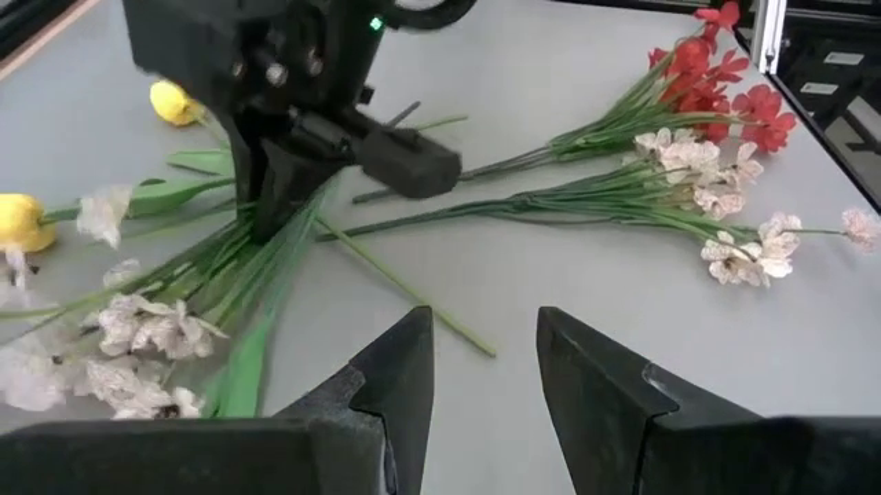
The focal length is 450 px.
Quick one, camera's view: which side of the green leaf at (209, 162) is closer to the gripper, left or right? -> right
Would lifting the green leaf straight up in the picture leave it on the left side of the image? -> yes
